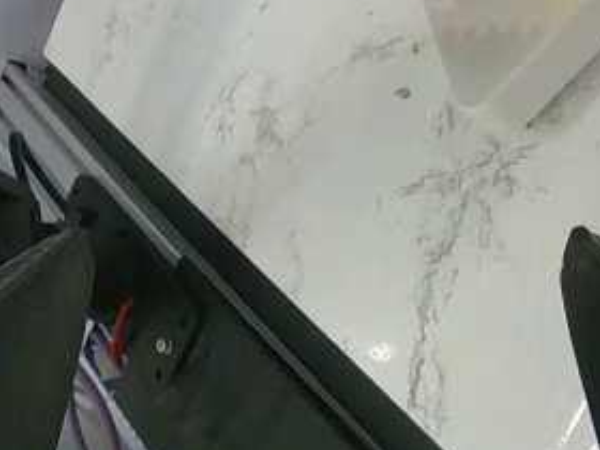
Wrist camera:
1. Estimate the distance between the camera and the spot at pixel (431, 281). In centimetres, please. Return JSON.
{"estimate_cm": 43.0}
2. Which is nearer to us in this shot, the spot at pixel (63, 131) or the spot at pixel (376, 18)? Return JSON.
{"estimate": "spot at pixel (376, 18)"}
3. How far back from the lens is the spot at pixel (481, 136), in centimetres? Return JSON.
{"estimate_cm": 41.8}
4. i need the depth for the spot at pixel (238, 97)
In centimetres, please. Return JSON.
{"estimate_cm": 55.9}
5. From where the camera is, is the spot at pixel (371, 412) the more distant one compared to the spot at pixel (127, 386)? Return JSON.
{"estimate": false}
